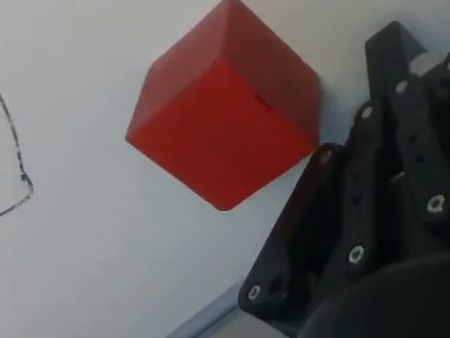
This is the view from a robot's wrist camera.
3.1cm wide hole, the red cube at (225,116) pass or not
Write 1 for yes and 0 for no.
0
